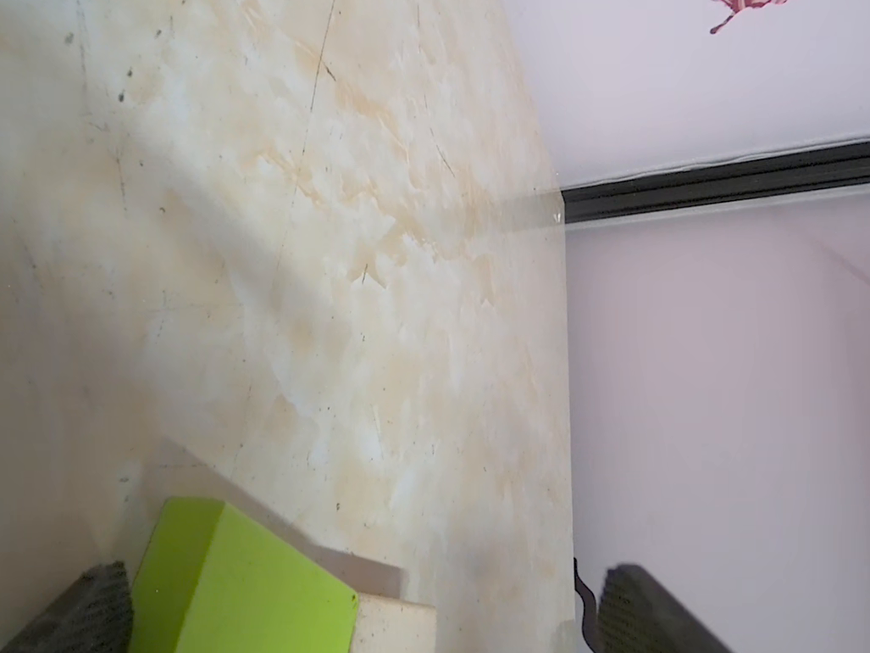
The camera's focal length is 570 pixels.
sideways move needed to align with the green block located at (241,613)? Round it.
Should be 2 centimetres left.
